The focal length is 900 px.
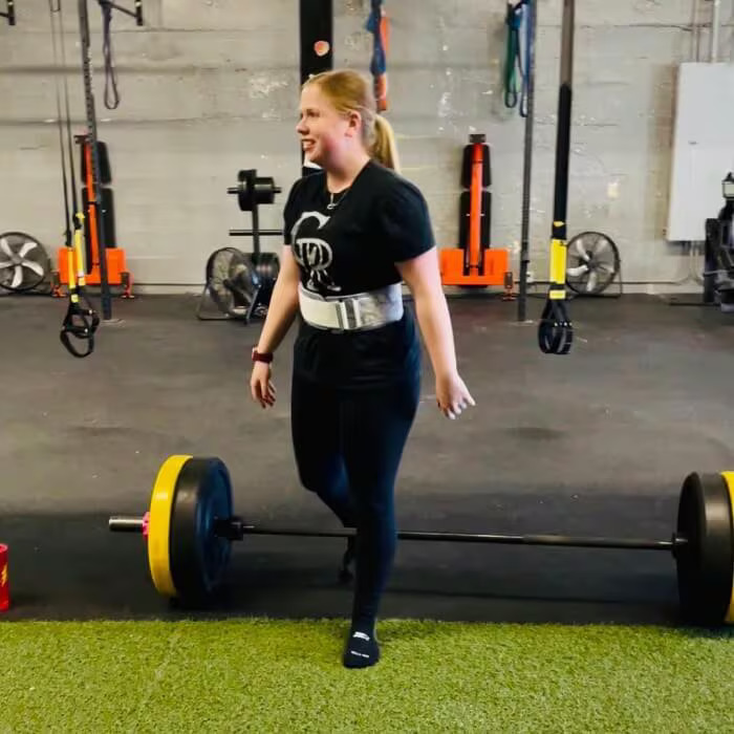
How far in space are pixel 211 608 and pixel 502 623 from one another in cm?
76

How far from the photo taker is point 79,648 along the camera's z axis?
216cm

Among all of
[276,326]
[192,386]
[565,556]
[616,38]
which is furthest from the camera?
[616,38]

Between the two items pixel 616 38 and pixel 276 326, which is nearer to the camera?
pixel 276 326

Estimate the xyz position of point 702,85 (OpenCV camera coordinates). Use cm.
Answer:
(280, -235, 749)

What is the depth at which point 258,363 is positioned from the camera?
226 cm

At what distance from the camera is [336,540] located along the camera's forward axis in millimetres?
2811

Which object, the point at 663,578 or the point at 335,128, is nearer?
the point at 335,128

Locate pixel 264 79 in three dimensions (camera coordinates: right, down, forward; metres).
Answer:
(-0.88, -2.49, 7.75)

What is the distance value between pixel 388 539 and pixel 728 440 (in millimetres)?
2309

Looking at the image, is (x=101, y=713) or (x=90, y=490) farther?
(x=90, y=490)

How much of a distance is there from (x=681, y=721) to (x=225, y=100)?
272 inches

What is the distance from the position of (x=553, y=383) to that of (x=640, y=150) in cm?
381

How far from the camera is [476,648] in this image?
7.06ft

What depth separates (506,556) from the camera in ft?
8.89

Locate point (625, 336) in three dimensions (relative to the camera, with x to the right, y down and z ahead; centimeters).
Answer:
(177, -21, 613)

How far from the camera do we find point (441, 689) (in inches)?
78.0

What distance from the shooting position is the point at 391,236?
6.04 ft

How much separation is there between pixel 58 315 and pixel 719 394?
15.8 ft

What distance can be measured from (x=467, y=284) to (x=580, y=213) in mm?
1209

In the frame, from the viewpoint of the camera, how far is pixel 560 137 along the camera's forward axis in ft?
8.27

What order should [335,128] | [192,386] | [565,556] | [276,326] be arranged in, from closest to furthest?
[335,128]
[276,326]
[565,556]
[192,386]

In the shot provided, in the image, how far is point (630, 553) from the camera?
272 cm
